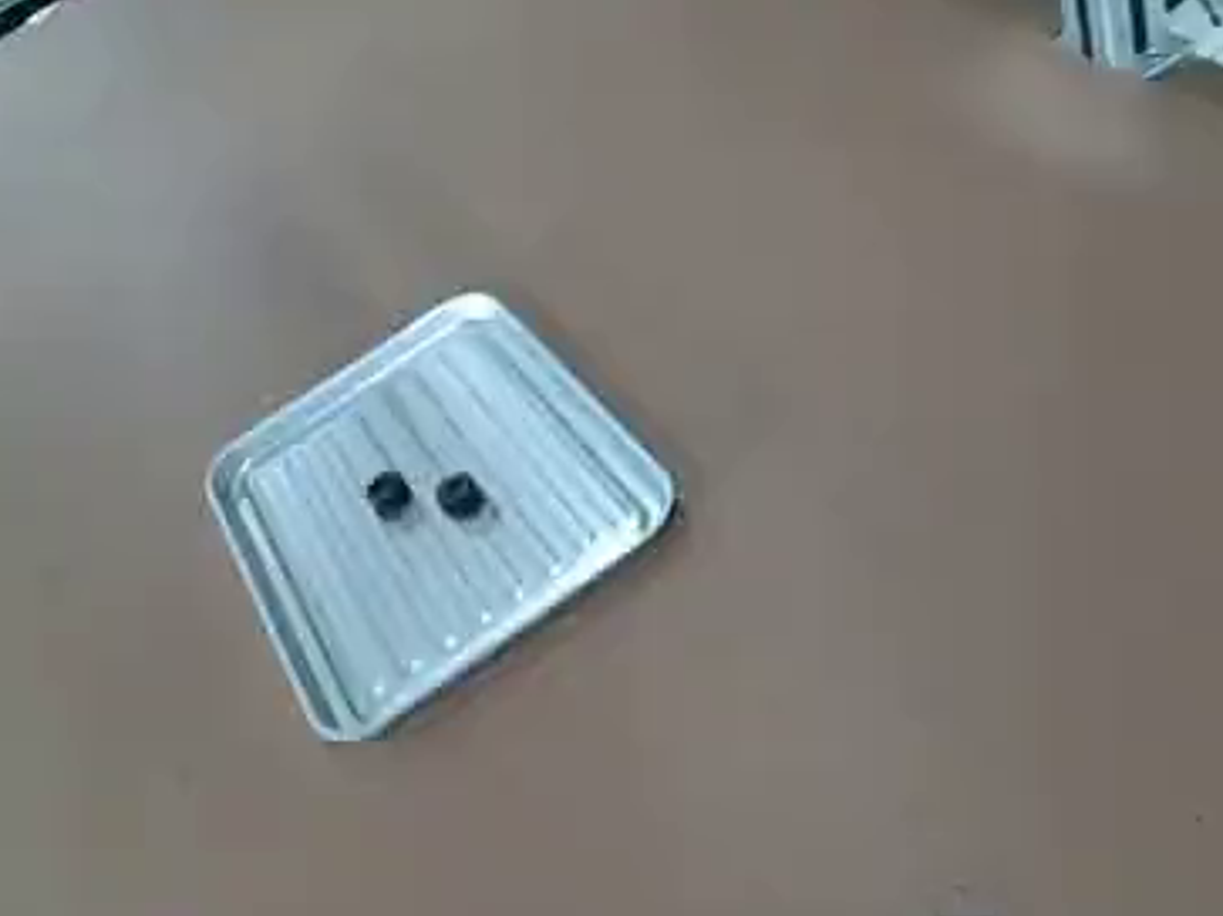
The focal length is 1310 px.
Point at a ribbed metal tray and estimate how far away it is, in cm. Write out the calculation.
Position in the image: (379, 604)
Edges: (263, 619), (586, 388)
Size in the image = √((586 - 263)² + (619 - 388)²) = 397 px
True size ≈ 20.1 cm
Depth = focal length × true size / size in the image = 1310 × 20.1 / 397 = 66.3 cm
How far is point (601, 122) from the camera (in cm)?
88.0
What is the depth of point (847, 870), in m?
0.464
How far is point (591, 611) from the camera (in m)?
0.590
